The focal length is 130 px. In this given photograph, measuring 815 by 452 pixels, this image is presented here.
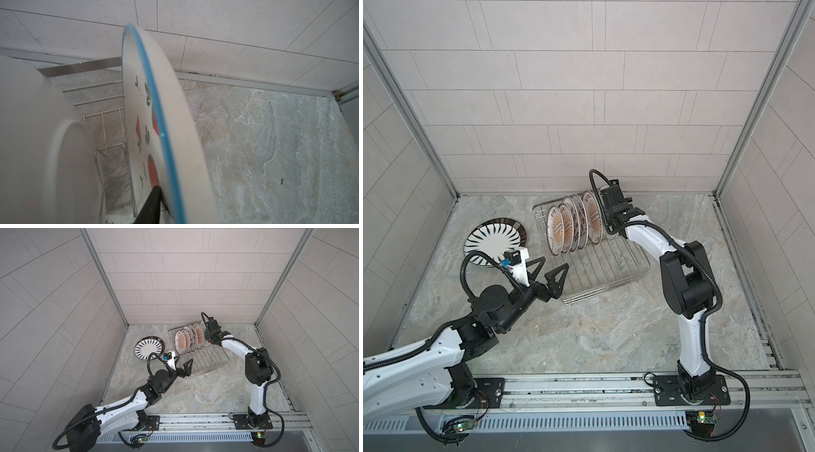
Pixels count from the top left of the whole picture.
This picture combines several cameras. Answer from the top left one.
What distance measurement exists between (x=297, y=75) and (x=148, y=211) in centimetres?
44.8

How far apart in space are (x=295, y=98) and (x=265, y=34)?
184 mm

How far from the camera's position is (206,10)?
0.217 metres

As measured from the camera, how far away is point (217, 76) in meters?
0.338

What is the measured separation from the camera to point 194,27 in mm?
240

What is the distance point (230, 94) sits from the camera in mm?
301

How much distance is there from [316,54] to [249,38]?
0.157 m

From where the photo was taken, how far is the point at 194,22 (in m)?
0.234

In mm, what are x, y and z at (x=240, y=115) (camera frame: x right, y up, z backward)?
(152, 11, -283)

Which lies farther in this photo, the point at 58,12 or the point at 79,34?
the point at 79,34

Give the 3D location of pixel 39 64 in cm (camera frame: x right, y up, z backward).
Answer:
(-29.4, 11.8, -27.8)

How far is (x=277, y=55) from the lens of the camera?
11.01 inches

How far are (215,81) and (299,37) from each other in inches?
6.55

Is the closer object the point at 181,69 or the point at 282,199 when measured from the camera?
the point at 282,199

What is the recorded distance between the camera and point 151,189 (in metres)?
0.112

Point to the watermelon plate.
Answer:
[174,125]

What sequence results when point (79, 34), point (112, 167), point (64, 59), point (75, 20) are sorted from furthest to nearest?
point (64, 59)
point (79, 34)
point (75, 20)
point (112, 167)

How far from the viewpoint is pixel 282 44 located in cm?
25.8
